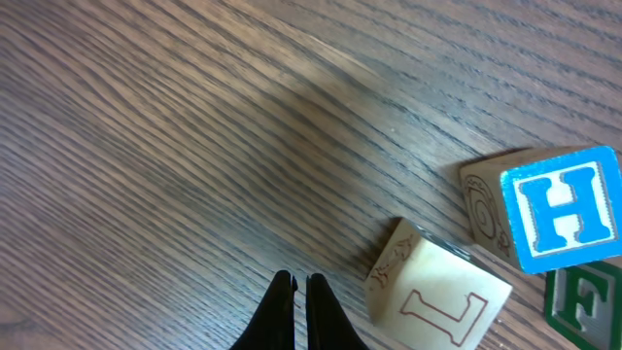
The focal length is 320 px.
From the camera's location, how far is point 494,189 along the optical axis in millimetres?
90

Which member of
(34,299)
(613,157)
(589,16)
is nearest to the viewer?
(613,157)

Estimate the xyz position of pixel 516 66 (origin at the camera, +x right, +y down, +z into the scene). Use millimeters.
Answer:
(75, -39, 112)

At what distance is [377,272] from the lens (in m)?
0.11

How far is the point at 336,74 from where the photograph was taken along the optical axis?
118mm

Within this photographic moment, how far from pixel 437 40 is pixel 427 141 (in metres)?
0.04

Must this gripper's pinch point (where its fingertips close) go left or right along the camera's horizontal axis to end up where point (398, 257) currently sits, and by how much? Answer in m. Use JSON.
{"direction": "right", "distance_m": 0.028}

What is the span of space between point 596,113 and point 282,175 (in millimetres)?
115

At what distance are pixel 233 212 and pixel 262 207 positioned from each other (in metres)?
0.01

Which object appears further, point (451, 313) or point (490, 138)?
point (490, 138)

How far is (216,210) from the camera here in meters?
0.13

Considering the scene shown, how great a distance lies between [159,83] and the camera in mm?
125

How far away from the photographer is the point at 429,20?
4.50 inches

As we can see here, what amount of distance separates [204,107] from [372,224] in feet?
0.26

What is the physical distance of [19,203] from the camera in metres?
0.13

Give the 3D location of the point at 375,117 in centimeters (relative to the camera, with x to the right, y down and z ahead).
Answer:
(2.5, -2.1, 11.8)

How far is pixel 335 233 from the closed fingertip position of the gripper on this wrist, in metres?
0.03

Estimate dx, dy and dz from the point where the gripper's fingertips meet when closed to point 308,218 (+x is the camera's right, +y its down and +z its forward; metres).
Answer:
(0.000, -0.018, 0.028)

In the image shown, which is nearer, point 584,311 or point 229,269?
point 584,311

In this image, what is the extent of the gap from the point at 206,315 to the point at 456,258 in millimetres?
99

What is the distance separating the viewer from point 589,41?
110 millimetres

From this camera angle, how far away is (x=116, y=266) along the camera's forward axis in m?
0.13

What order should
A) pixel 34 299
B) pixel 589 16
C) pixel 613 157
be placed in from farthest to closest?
1. pixel 34 299
2. pixel 589 16
3. pixel 613 157

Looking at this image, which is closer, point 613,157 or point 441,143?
point 613,157

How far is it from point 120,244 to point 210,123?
0.209ft

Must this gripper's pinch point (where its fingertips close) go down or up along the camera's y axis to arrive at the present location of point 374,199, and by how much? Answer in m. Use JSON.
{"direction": "up", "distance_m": 0.025}

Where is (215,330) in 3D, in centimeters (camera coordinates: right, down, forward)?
(-3.8, 6.4, 12.9)
